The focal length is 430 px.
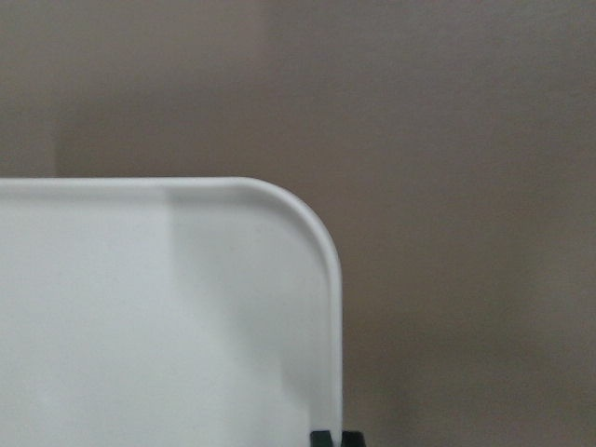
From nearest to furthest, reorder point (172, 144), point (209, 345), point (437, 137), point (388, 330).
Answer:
point (209, 345) → point (437, 137) → point (388, 330) → point (172, 144)

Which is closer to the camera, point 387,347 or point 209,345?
point 209,345

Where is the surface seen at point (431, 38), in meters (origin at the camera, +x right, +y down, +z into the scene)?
(0.066, -0.092, 0.215)

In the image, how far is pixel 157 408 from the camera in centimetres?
18.1

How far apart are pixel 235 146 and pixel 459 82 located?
0.127 meters

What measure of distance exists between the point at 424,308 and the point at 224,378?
0.389ft

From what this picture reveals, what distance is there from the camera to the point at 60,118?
290 mm

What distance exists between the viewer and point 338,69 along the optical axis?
23.1 cm

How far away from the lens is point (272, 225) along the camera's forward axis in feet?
0.551

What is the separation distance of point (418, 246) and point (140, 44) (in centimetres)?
20.5

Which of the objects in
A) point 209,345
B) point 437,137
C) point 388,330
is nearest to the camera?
point 209,345

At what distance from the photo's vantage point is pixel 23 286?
18.5 cm

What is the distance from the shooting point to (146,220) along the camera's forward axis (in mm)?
175

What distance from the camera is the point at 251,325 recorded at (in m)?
0.172

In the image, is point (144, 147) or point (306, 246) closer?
point (306, 246)

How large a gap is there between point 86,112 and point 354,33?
180 mm

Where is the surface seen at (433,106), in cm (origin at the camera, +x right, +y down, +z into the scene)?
(6.9, -5.9, 22.0)

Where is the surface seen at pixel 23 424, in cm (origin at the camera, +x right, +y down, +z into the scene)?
(-12.6, 9.3, 19.6)

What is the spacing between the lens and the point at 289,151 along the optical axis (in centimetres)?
24.6

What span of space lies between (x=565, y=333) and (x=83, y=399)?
0.755ft

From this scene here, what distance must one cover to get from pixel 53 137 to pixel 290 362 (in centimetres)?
23.6

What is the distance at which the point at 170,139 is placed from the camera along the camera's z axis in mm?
267

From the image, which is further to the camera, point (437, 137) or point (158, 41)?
point (158, 41)
